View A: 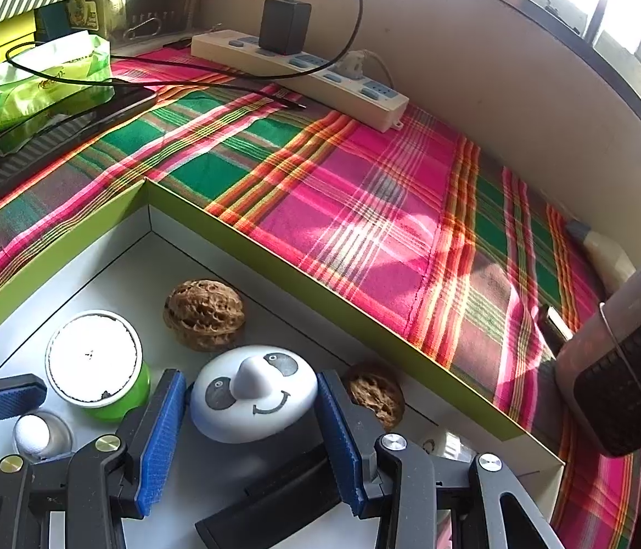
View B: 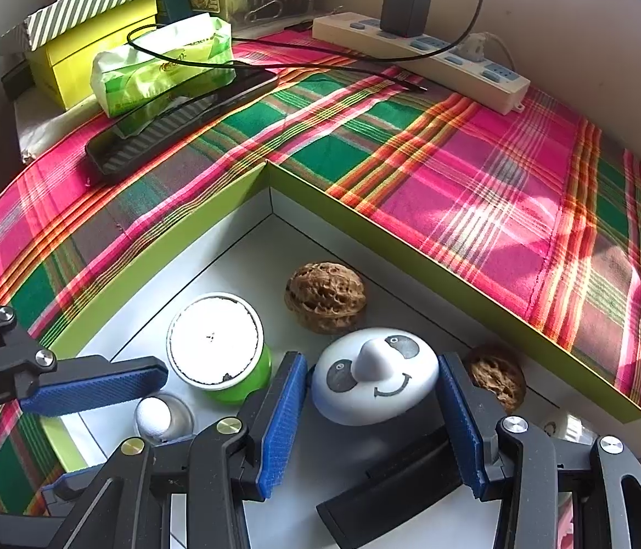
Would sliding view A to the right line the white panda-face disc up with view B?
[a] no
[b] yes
[b]
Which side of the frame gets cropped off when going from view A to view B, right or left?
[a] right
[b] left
[a]
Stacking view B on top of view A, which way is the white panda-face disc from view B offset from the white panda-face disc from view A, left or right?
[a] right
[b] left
[a]
